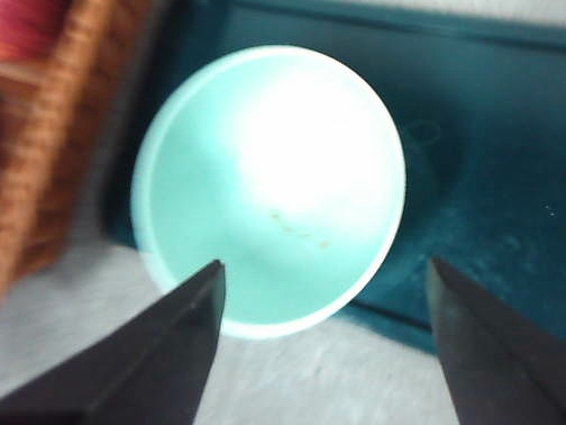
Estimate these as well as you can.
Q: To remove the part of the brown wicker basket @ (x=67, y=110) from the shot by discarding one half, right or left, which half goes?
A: left
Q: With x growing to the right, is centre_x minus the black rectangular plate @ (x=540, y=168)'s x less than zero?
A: yes
